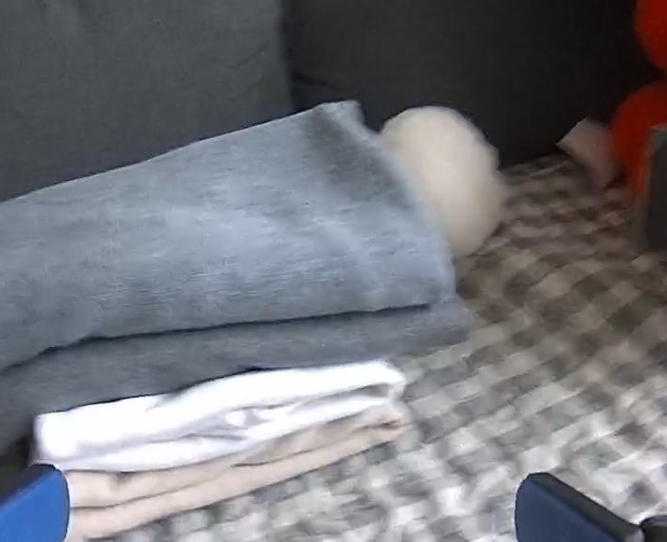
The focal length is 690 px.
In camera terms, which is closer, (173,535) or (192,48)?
(173,535)

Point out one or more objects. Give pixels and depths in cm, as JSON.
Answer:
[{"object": "white ball", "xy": [451, 174], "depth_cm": 46.1}]

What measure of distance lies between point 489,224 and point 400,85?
0.559ft

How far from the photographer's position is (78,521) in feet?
0.995

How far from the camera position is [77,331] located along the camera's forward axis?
0.925ft

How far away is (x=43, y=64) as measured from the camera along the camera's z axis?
465 mm

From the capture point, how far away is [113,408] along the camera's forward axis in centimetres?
29.4

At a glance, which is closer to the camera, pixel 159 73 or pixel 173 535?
pixel 173 535

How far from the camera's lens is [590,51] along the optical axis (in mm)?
611

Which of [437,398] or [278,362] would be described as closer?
[278,362]

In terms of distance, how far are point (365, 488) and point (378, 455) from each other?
2.5 centimetres

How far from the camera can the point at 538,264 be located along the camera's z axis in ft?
1.518

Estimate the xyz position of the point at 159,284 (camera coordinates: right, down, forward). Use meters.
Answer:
(-0.073, 0.006, 0.285)

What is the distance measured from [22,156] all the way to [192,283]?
9.87 inches

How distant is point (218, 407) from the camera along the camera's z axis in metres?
0.304

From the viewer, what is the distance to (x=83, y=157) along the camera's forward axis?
47.1 cm

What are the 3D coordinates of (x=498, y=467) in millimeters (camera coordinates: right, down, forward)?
(85, 99, 338)
